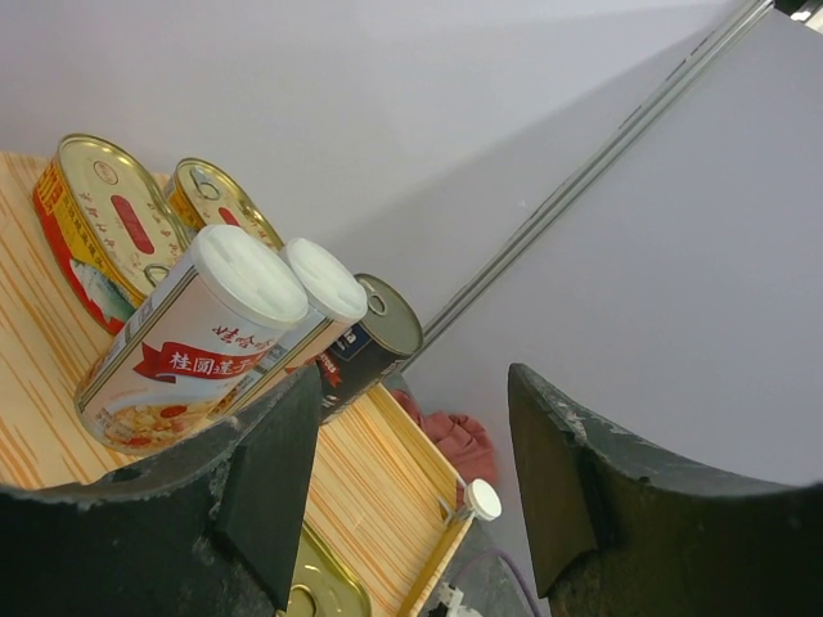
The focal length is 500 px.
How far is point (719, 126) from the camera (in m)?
0.85
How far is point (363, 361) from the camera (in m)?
0.35
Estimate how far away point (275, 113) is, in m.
0.57
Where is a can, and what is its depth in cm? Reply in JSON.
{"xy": [229, 298], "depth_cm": 22.8}
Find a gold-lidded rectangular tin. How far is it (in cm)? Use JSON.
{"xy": [203, 196], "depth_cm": 41.2}
